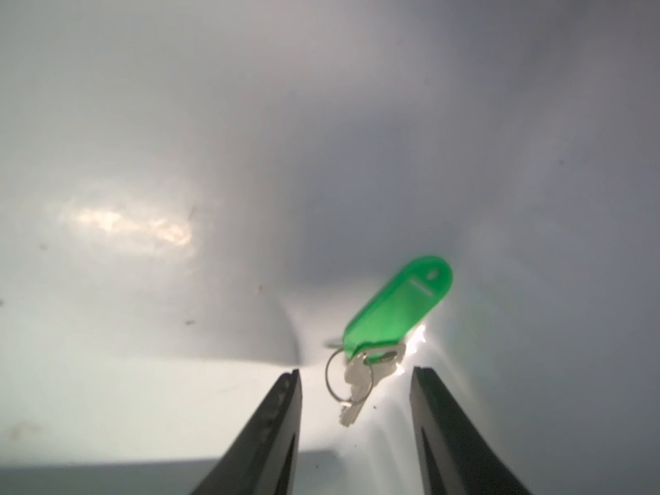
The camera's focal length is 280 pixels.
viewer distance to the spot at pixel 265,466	7 centimeters
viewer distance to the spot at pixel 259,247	8 centimeters
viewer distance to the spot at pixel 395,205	8 centimeters
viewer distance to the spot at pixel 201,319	8 centimeters
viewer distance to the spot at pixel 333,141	7 centimeters
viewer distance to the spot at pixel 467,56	6 centimeters
